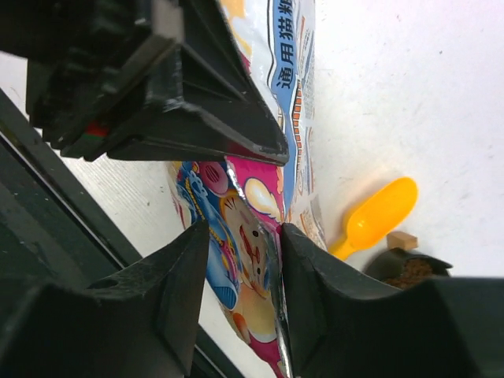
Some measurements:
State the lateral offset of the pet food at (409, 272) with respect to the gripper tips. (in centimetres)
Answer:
Close to 24.2 cm to the right.
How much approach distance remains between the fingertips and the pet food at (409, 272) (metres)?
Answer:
Still 0.119 m.
